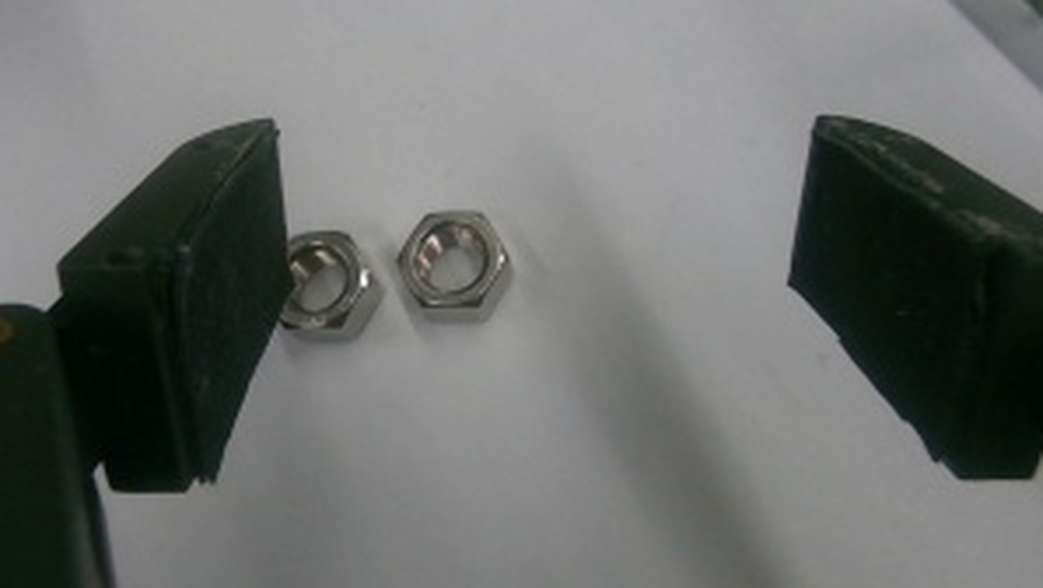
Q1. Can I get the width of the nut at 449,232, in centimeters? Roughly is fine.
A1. 2 cm or so.

